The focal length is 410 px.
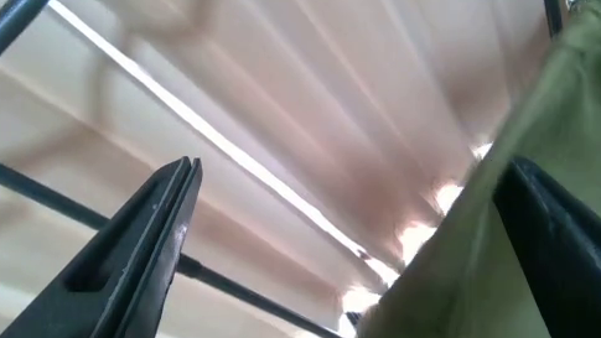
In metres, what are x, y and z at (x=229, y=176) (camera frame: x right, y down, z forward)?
(-0.130, 0.014, 0.755)

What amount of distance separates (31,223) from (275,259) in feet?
1.68

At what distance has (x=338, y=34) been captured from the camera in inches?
29.75

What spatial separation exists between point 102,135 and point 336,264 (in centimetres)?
64.0

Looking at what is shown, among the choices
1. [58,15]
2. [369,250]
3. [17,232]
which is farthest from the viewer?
[369,250]

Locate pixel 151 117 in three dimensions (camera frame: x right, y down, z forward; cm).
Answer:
(-23.0, -8.0, 64.0)

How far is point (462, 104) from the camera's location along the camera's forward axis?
3.268 ft

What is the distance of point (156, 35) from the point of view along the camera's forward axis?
1.935ft

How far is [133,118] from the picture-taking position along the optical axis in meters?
0.64

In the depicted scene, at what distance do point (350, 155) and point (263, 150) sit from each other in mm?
240

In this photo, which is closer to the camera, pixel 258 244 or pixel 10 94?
pixel 10 94

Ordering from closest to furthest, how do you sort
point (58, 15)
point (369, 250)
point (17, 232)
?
point (58, 15) → point (17, 232) → point (369, 250)

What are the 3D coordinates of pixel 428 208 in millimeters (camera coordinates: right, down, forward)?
(365, 113, 1152)

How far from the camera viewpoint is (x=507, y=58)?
993 mm

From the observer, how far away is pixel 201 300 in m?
0.92

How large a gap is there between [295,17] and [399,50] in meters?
0.24

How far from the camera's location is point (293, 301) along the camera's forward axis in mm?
1053

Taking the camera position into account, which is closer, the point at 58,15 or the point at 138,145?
the point at 58,15

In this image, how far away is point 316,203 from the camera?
2.907 ft

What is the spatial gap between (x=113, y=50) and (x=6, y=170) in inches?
8.41

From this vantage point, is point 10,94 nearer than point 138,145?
Yes

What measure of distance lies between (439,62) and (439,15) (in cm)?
10.3

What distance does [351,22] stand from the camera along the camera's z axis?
2.472 feet
